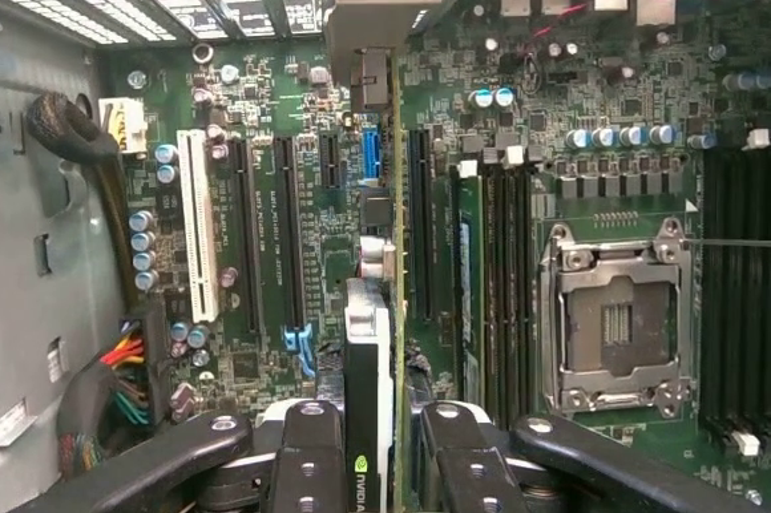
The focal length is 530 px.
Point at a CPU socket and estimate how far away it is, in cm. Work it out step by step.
Location: (616, 298)
Opposite edges: (614, 244), (616, 409)
Span in the image = √((616 - 614)² + (409 - 244)²) = 165 px
Physical span ≈ 8.3 cm
Depth = focal length × physical span / span in the image = 530 × 8.3 / 165 = 26.7 cm
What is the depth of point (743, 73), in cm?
23.9
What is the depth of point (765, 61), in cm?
24.7
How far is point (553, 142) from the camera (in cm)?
24.6
